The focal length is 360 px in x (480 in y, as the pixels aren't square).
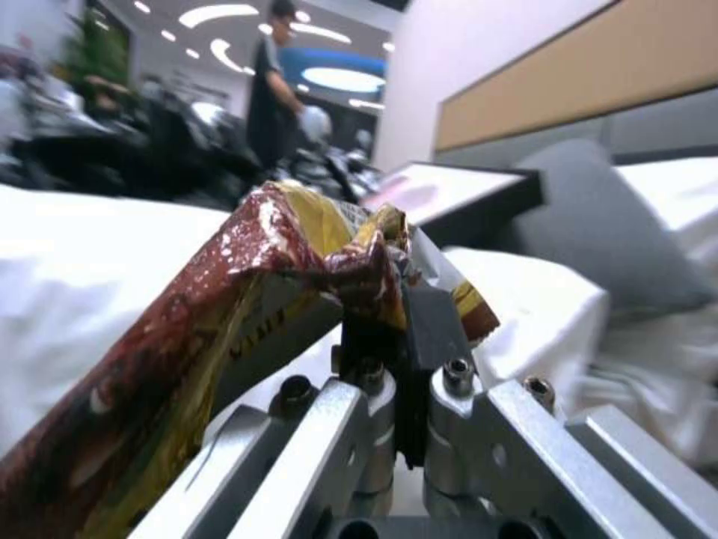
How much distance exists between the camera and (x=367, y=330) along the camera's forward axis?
0.109m
